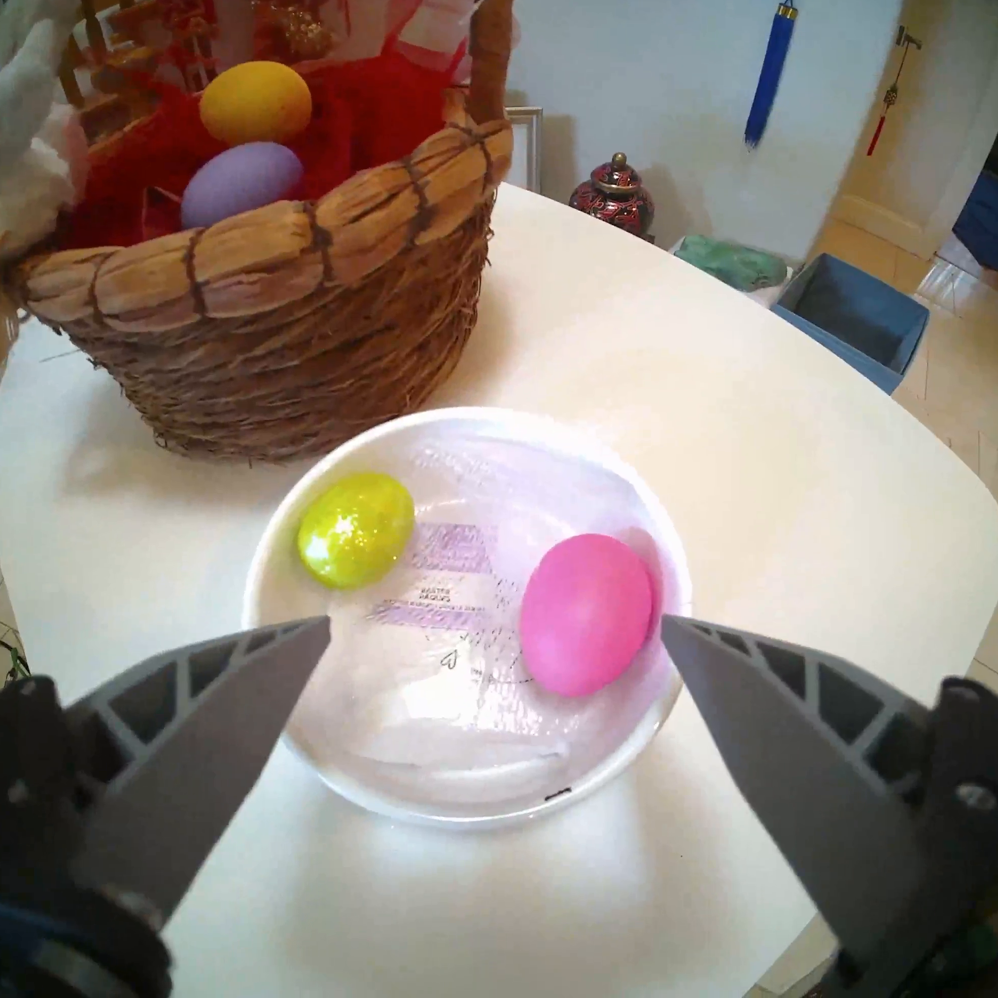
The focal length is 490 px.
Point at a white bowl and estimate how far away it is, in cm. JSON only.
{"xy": [490, 805], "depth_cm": 12.0}
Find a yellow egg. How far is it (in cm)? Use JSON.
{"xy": [254, 101], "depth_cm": 18.1}
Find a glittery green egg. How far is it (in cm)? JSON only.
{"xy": [357, 527], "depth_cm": 16.0}
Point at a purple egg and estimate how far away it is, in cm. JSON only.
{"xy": [242, 183], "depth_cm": 16.8}
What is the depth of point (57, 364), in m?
0.293
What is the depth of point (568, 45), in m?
1.085
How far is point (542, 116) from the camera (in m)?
1.260
